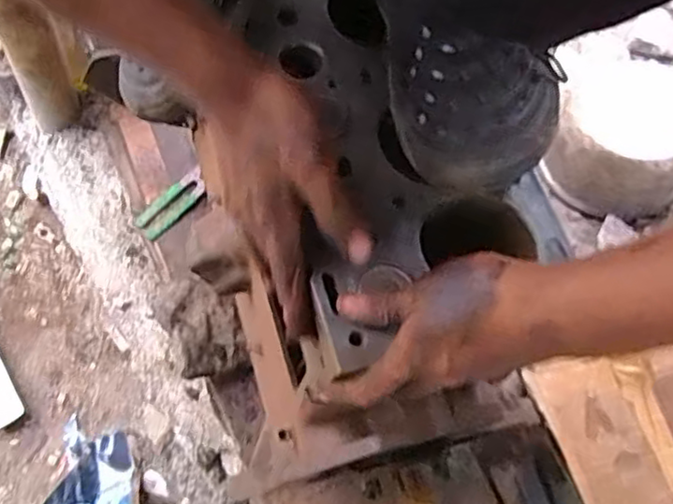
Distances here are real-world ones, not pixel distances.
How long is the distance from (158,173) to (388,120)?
0.634m

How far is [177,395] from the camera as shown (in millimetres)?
984

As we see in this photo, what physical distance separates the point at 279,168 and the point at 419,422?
29.4cm

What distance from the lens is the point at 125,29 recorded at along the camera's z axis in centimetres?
32.7

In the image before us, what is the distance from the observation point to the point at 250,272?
67.5 centimetres

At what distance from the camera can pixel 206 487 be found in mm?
1261

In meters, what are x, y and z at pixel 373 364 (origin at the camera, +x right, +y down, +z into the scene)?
(0.021, 0.070, 0.410)

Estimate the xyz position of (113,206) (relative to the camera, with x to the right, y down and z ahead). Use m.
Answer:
(-0.367, -0.076, 1.023)

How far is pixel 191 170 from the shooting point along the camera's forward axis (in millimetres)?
1033

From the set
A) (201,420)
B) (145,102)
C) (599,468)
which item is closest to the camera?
(145,102)

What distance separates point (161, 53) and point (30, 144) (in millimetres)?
874

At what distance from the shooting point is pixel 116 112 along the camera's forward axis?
1.058 metres

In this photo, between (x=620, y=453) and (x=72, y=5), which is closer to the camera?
(x=72, y=5)

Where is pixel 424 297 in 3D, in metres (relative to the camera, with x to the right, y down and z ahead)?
(0.048, 0.027, 0.384)

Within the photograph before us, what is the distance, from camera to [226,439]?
955 millimetres

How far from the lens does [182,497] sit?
1.249 m

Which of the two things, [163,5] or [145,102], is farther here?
[145,102]

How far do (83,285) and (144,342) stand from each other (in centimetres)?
44.0

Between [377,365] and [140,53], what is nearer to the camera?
[140,53]

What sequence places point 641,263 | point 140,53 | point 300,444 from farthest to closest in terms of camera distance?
point 300,444 → point 140,53 → point 641,263

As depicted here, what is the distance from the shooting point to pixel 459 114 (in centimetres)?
45.8

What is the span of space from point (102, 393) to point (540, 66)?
111.9 cm

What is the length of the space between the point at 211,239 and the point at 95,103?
20.88 inches
